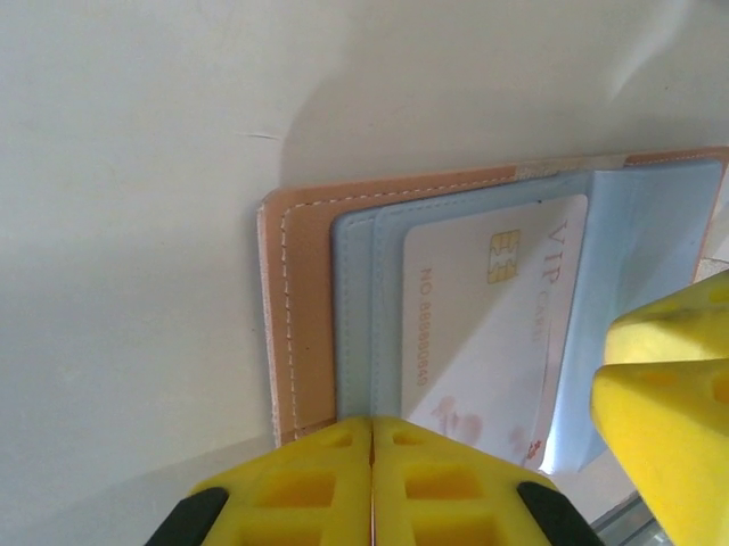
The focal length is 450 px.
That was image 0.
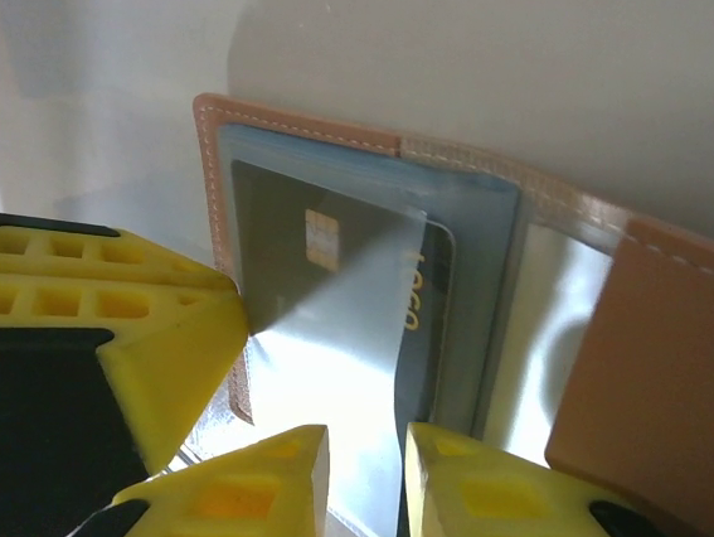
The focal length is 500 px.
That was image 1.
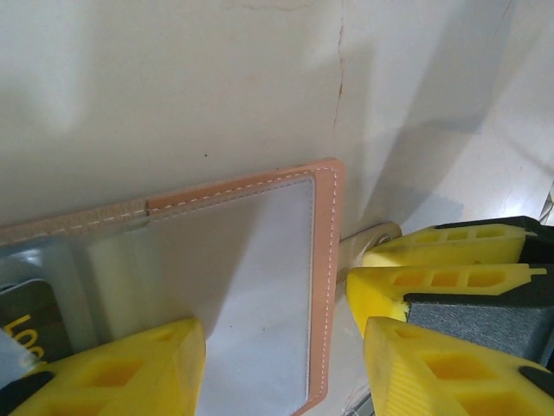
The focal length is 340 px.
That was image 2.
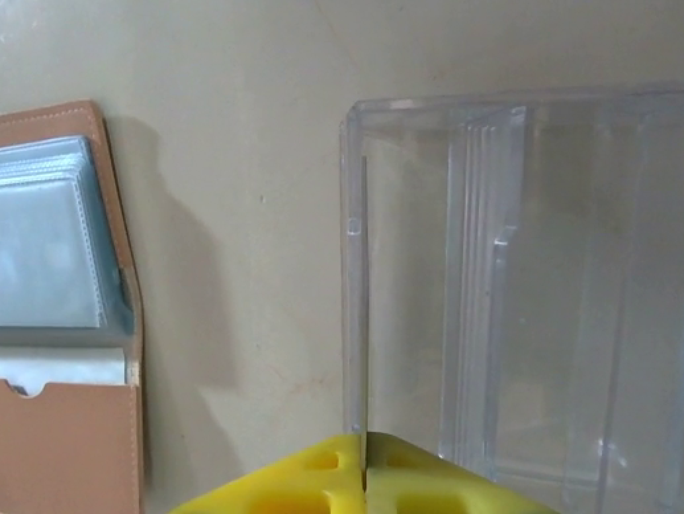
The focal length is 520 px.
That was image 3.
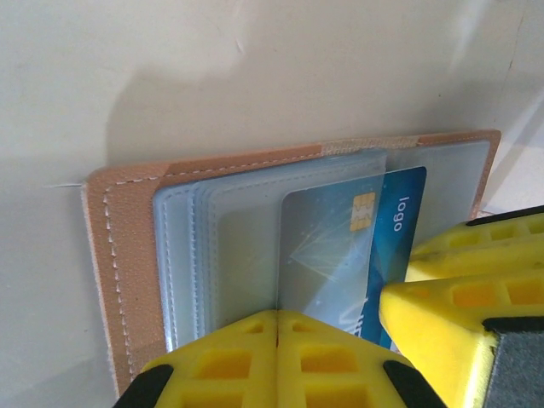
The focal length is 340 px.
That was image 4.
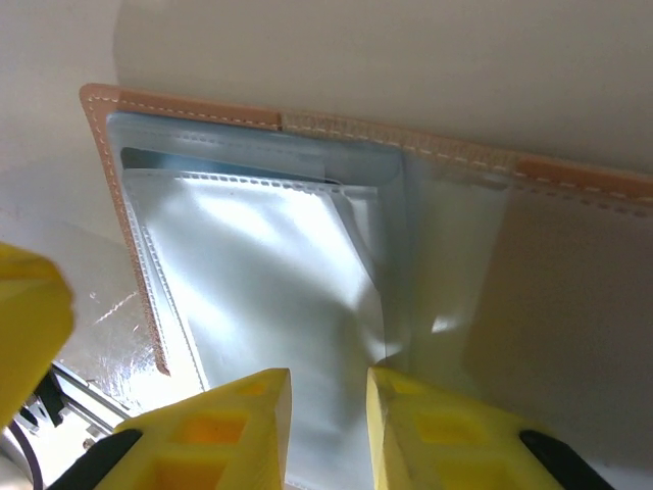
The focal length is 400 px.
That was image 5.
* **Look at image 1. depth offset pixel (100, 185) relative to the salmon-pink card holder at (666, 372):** 126 mm
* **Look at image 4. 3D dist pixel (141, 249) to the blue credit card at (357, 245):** 64 mm
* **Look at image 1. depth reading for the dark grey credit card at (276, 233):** 107 mm
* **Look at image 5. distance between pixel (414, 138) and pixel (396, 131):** 3 mm
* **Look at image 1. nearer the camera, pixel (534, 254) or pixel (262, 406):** pixel (534, 254)
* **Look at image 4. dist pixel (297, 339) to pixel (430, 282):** 53 mm
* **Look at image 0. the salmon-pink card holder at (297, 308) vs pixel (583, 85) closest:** the salmon-pink card holder at (297, 308)
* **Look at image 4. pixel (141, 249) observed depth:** 70 mm
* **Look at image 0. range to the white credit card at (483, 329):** 101 mm
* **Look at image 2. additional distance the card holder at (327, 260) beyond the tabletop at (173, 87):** 54 mm
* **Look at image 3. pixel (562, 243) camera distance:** 135 mm
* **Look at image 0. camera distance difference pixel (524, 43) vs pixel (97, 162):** 33 mm
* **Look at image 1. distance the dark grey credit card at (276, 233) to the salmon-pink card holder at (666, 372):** 75 mm
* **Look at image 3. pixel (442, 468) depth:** 75 mm
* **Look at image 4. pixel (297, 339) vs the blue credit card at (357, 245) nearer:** pixel (297, 339)
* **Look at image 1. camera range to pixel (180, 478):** 69 mm
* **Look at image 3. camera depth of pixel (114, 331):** 184 mm
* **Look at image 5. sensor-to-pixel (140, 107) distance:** 94 mm
